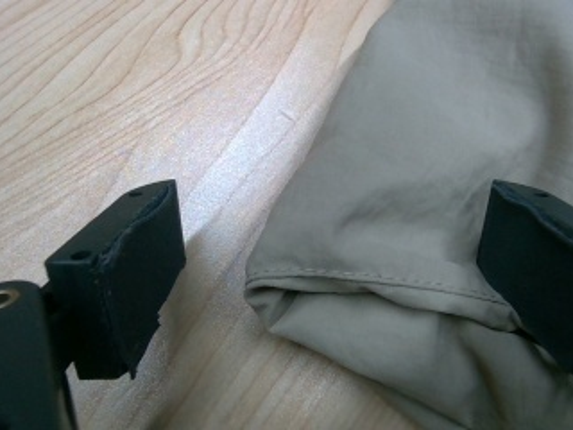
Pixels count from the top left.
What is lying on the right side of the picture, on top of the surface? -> It is a piece of grey-green fabric with a stitched hem.
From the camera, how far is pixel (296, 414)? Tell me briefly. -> Around 0.09m.
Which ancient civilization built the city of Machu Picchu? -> The Inca civilization built Machu Picchu.
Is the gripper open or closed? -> The gripper is open.
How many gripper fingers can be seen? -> Two gripper fingers can be seen.
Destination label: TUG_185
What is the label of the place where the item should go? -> TUG_185
